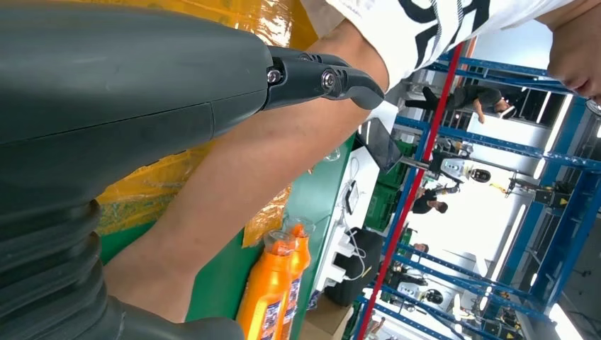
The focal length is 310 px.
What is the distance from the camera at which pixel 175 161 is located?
33.2 cm
